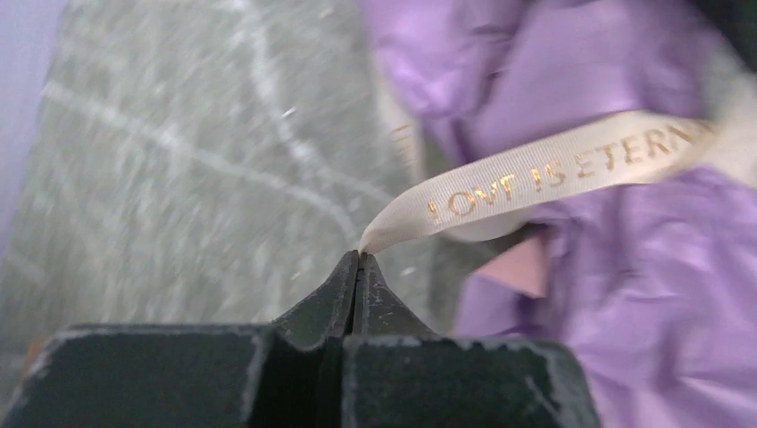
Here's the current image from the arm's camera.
On a round trip from its current spot to the cream ribbon located at <637, 146> and back, does the gripper's return leg head left in the camera view?
Answer: yes
To centre the purple paper located at <29, 17> in a zoomed-in view, which direction should the view window pan, right or left?
Answer: left
